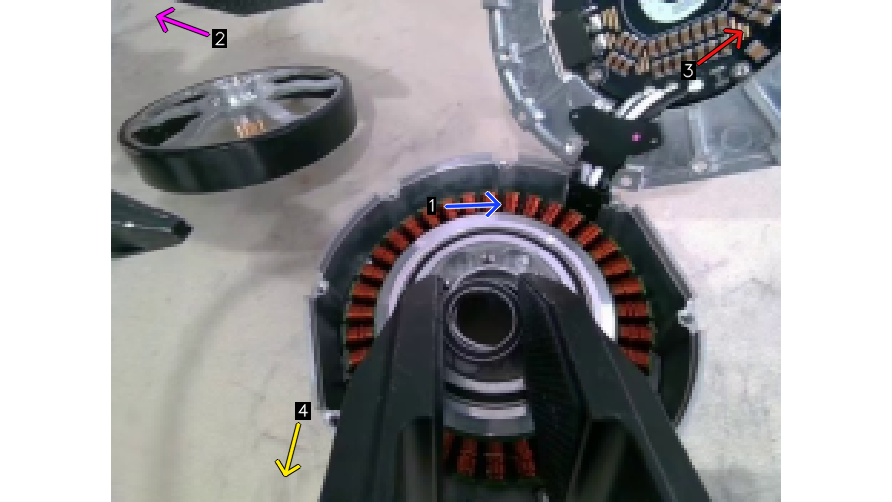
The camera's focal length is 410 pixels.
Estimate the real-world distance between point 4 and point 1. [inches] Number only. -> 3.9
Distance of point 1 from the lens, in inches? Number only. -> 5.0
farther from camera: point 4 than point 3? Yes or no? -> yes
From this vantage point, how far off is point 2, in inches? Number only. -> 10.9
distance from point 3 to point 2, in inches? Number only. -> 13.2
